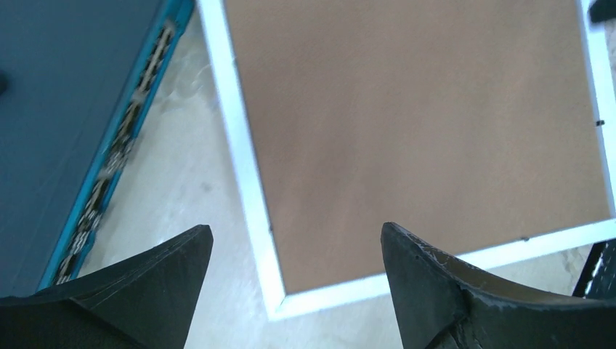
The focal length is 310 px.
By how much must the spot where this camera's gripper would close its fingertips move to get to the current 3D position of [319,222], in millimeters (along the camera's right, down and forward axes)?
(14, 15, 128)

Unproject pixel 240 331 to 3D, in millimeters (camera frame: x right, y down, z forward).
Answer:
(-66, 141, 285)

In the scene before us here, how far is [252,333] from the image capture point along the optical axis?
0.286m

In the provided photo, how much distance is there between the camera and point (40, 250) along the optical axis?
228 millimetres

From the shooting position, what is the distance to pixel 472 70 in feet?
0.904

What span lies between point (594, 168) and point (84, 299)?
38.1 cm

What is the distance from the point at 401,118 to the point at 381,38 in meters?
0.071

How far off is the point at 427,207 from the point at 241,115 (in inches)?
7.15

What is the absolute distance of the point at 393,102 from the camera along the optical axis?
0.271m

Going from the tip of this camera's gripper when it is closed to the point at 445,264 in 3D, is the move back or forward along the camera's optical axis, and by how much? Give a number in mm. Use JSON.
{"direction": "back", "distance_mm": 55}

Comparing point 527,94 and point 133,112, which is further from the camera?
point 527,94

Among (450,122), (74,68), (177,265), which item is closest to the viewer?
(177,265)

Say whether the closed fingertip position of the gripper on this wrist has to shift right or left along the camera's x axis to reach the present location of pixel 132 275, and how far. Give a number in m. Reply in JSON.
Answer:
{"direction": "left", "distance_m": 0.041}

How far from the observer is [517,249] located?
282 millimetres

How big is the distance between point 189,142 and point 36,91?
0.110m

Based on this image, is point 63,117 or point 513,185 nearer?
point 63,117

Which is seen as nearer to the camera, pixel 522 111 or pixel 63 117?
pixel 63 117

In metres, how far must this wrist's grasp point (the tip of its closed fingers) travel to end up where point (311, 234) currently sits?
0.131

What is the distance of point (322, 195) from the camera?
27.5cm

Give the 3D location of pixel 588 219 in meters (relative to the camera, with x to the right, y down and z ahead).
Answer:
(0.256, 0.039, 0.286)

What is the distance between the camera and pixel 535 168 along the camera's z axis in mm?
281

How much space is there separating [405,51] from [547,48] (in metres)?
0.132

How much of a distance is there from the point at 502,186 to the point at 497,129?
0.169ft

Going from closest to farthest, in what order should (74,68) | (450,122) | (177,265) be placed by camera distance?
(177,265) < (74,68) < (450,122)

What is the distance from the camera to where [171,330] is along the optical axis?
0.342 ft

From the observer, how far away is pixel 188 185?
0.913 feet

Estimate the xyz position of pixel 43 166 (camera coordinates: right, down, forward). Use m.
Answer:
(-0.198, -0.008, 0.227)
